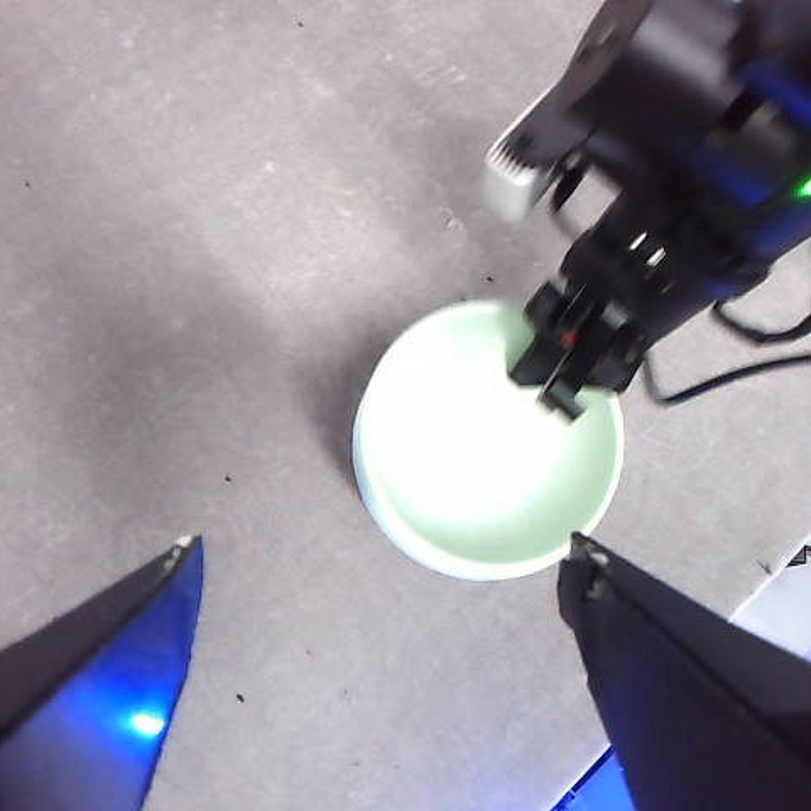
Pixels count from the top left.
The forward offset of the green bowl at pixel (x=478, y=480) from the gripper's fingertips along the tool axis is 11.6 in.
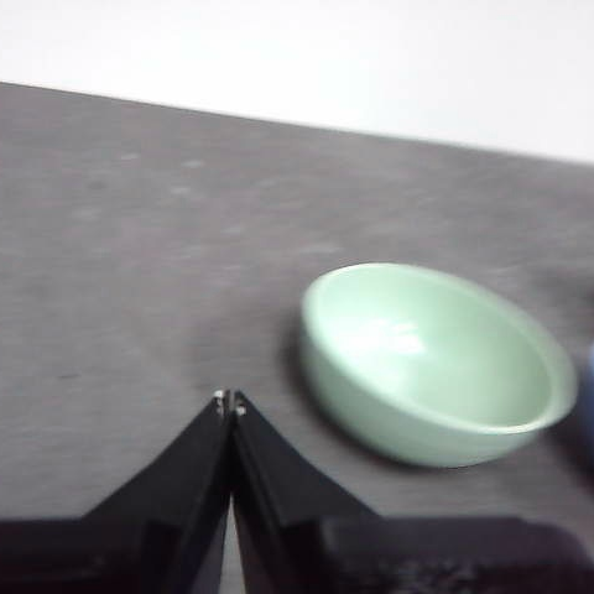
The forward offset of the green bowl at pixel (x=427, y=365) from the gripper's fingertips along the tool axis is 7.7 in.
